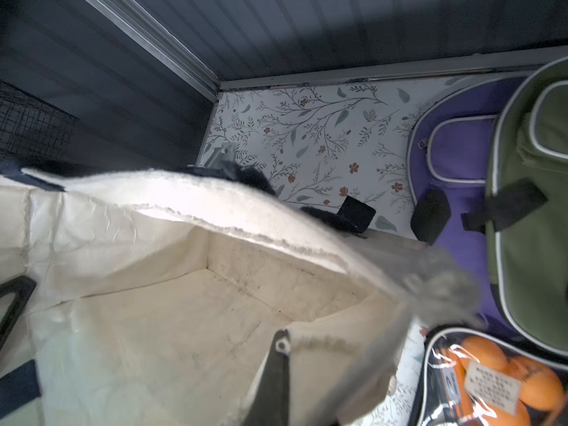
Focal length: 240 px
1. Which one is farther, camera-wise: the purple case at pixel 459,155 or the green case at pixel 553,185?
The purple case.
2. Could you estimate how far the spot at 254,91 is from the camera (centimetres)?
55.4 cm.
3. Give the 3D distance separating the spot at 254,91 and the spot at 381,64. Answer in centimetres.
28.1 cm.
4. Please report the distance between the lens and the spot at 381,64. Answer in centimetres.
40.4 cm.
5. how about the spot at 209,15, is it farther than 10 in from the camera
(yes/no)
Yes.
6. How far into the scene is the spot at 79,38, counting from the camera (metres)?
0.456 m.
